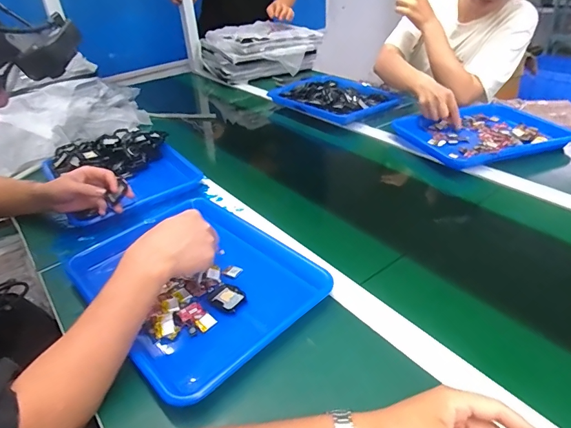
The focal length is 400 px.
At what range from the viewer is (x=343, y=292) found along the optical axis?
53.6cm

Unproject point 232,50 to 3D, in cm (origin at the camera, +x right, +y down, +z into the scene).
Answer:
(-17.0, -52.8, 128.8)

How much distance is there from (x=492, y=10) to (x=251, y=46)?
0.696 meters

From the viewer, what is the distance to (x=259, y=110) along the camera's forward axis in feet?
4.677

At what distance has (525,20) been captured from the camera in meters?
0.987

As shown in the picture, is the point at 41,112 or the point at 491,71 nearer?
the point at 41,112

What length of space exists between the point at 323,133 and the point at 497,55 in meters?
0.493

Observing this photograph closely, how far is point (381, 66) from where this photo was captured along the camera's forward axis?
998mm

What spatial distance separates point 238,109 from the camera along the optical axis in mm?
1425

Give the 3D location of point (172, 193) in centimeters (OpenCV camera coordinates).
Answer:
(-20.5, -3.7, 72.7)

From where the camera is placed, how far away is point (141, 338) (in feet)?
1.594

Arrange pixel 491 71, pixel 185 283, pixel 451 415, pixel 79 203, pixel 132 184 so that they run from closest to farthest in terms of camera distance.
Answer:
pixel 451 415
pixel 185 283
pixel 79 203
pixel 132 184
pixel 491 71

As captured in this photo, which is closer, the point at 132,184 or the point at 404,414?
the point at 404,414

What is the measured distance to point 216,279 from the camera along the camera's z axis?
0.560 m

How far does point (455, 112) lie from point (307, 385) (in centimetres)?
70.0

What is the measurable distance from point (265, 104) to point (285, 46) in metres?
0.209

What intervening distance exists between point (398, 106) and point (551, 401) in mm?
755

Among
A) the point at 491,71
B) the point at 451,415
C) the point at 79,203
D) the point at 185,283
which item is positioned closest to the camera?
the point at 451,415

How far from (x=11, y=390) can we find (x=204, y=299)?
22.2 cm

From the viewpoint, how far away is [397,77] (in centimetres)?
97.6

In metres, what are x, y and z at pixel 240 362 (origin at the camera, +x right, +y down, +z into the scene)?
(-0.048, 0.159, 0.433)

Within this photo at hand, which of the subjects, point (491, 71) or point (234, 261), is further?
point (491, 71)

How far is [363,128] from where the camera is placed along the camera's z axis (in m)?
0.975
